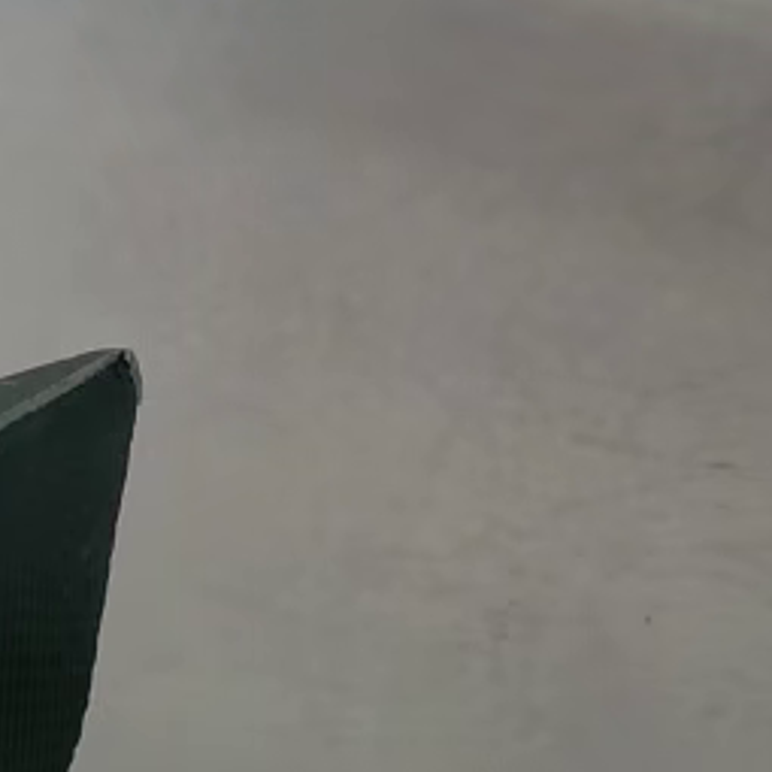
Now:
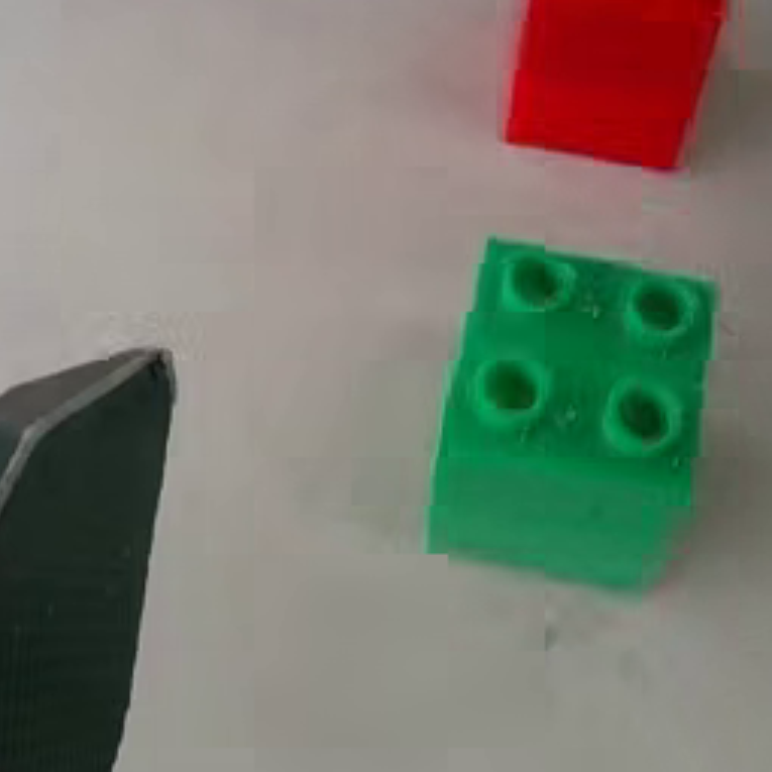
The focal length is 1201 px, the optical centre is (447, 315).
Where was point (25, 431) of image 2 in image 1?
on the gripper
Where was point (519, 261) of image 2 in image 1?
moved
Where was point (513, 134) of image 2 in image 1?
hidden
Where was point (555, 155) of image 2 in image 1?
hidden
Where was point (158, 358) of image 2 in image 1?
on the gripper
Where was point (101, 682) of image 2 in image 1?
on the gripper
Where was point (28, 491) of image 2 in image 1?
on the gripper
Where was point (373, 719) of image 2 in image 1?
out of view
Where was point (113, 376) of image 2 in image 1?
on the gripper
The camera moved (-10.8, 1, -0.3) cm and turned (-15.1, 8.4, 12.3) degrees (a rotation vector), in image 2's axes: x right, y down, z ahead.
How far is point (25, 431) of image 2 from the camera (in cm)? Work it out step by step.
Same point in image 1: it moves with the camera, so can't triangulate
Depth by eye ≈ 7.4 cm
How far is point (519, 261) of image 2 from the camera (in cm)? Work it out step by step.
Same point in image 1: it moved, so can't triangulate
Depth by eye ≈ 14.8 cm
